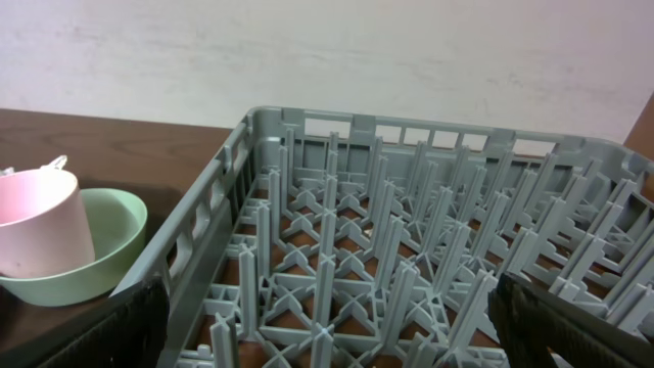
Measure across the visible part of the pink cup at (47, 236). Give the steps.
True span ≈ 8.7 cm
Opposite edges: (47, 169), (47, 275)
Span in pixels = 275 - 169 = 106 px
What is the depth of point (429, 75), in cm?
55.6
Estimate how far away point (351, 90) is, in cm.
57.5
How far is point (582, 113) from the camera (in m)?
0.57
